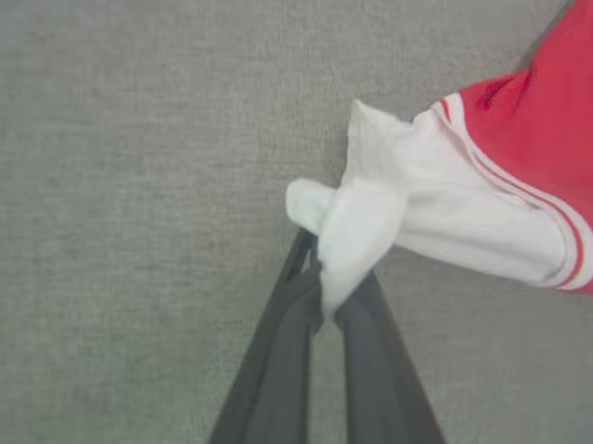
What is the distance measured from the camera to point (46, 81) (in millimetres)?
160

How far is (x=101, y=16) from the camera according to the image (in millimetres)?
167

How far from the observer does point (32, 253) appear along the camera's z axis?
15.1cm

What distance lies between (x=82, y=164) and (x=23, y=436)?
10.7 cm

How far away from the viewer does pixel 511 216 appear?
145 mm

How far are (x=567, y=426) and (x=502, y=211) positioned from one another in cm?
12.2

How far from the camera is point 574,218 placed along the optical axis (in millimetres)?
154

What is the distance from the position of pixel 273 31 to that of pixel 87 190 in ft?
0.366

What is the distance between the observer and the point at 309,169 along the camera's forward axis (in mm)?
161

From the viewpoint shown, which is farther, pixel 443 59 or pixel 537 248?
pixel 443 59

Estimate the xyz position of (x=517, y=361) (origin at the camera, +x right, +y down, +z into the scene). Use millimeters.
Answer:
(109, 70, 164)

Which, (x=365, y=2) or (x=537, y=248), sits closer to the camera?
(x=537, y=248)

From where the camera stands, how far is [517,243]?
0.144 meters

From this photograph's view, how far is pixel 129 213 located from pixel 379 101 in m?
0.124

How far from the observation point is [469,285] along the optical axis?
0.163 meters

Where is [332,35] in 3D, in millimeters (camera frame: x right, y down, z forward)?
(18, -96, 173)

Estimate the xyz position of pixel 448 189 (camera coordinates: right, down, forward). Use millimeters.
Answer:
(67, -14, 149)

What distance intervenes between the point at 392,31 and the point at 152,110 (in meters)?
0.127

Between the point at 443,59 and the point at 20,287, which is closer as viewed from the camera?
the point at 20,287

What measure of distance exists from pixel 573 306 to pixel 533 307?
26 mm

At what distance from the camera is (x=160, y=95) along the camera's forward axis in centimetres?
16.2
